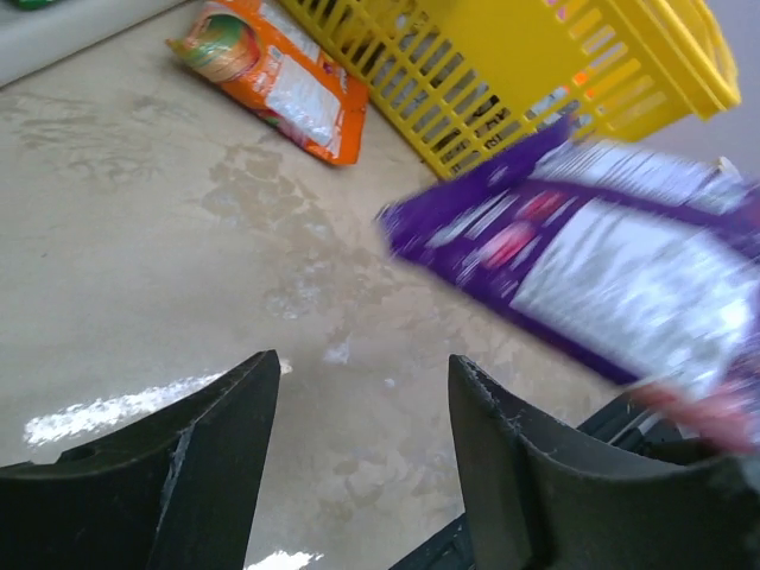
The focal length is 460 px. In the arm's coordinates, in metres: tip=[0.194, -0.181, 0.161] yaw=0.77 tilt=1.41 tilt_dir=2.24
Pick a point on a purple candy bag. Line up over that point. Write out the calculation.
Purple candy bag: pixel (615, 249)
Spot straight below the gripper: (219, 449)
Gap right in the image: about 0.072 m
Gap up in the image: about 0.041 m
Image right, in the arm's axes = (cos(yaw), sin(yaw)) = (cos(0.77), sin(0.77)) = (0.718, 0.696)
Image up, in the arm's axes = (-sin(yaw), cos(yaw)) = (-0.696, 0.718)
Move = gap right * image right + gap up * image up = 0.072 * (0.718, 0.696) + 0.041 * (-0.696, 0.718) = (0.023, 0.080) m
Target = tip + move = (0.194, -0.181) + (0.023, 0.080) = (0.217, -0.101) m
Distance to move = sqrt(0.023^2 + 0.080^2) = 0.083 m
Lined up before moving (within 0.02 m)? 0.083 >= 0.02, so no
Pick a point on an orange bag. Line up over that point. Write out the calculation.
Orange bag: pixel (244, 44)
Spot straight below the gripper: (219, 449)
Gap right in the image: about -0.047 m (measured in the arm's xy plane; from this camera angle, the point appears right of the landing spot)
Gap up in the image: about 0.282 m
Image right, in the arm's axes = (cos(yaw), sin(yaw)) = (cos(0.77), sin(0.77)) = (0.718, 0.696)
Image up, in the arm's axes = (-sin(yaw), cos(yaw)) = (-0.696, 0.718)
Move = gap right * image right + gap up * image up = -0.047 * (0.718, 0.696) + 0.282 * (-0.696, 0.718) = (-0.230, 0.170) m
Target = tip + move = (0.194, -0.181) + (-0.230, 0.170) = (-0.036, -0.011) m
Distance to move = sqrt((-0.230)^2 + 0.170^2) = 0.286 m
Lined up before moving (within 0.02 m)? 0.286 >= 0.02, so no
